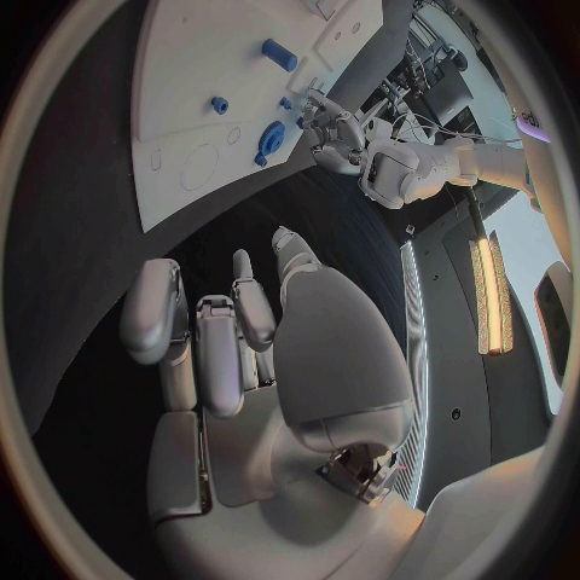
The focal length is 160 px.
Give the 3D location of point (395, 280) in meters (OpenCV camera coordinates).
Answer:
(1.453, -0.090, 1.858)

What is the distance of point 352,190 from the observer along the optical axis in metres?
2.039

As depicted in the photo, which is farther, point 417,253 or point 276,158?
point 417,253

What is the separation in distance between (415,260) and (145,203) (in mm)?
2994

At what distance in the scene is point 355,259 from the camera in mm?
1431

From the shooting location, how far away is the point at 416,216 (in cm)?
212.6

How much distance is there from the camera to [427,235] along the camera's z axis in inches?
80.88

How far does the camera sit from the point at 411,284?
191.0 cm

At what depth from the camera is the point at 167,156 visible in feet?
0.407

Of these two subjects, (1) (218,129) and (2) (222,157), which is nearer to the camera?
(1) (218,129)

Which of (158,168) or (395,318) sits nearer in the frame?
(158,168)

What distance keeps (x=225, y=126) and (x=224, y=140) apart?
0.021m

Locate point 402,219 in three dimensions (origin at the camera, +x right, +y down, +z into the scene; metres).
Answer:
(1.994, -0.951, 2.245)

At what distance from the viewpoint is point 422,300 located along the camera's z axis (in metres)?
1.643

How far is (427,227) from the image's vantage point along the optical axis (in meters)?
2.116

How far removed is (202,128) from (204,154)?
0.116 feet

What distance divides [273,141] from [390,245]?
101.30 inches

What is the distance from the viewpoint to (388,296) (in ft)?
5.260

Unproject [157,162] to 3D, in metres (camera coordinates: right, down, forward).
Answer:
(-0.131, -0.105, 0.119)

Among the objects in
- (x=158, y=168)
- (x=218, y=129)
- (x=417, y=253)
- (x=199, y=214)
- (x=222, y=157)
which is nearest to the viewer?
(x=158, y=168)

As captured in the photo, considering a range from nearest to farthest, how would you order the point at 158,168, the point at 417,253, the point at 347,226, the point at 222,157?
the point at 158,168
the point at 222,157
the point at 347,226
the point at 417,253

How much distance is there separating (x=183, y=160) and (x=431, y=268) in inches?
103.47

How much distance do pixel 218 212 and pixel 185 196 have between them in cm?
13.6
